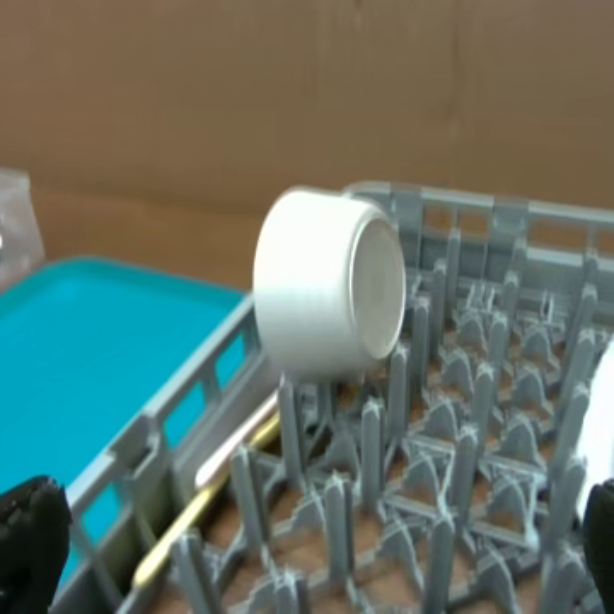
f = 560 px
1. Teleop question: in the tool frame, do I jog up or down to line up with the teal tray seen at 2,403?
down
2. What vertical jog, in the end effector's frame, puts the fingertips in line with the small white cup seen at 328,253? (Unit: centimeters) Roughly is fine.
down: 2 cm
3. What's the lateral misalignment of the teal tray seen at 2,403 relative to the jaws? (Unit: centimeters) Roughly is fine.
left: 26 cm
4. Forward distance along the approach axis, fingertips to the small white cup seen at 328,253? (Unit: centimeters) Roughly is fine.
about 20 cm
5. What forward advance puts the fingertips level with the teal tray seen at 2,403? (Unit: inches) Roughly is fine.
about 12 in
